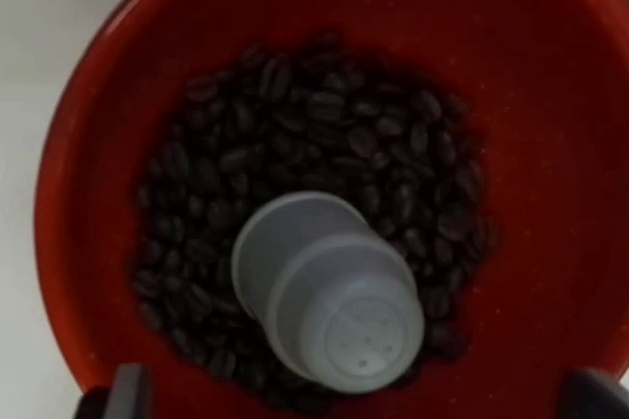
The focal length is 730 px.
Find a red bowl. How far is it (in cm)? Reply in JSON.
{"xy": [571, 176], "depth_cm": 21.0}
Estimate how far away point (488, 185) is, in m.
0.233
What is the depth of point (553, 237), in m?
0.221
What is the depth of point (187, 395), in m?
0.226
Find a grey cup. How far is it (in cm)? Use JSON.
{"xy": [328, 298], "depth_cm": 16.9}
